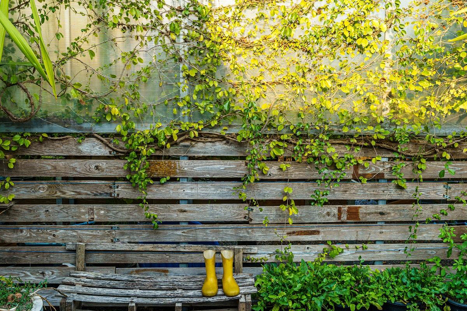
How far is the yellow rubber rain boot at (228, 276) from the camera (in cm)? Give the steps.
Edge pixels: (224, 250), (232, 296)
Actual span: about 33.1 cm
Span in the image = sqrt((232 - 224)^2 + (296 - 250)^2) = 47 px
Focal length: about 330 px
Depth = focal length * actual span / span in the image = 330 * 33.1 / 47 = 232.4 cm
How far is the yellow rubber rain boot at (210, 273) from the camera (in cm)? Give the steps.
Edge pixels: (209, 249), (209, 296)
Actual span: about 33.1 cm
Span in the image = 296 - 249 = 47 px
Depth = focal length * actual span / span in the image = 330 * 33.1 / 47 = 232.4 cm
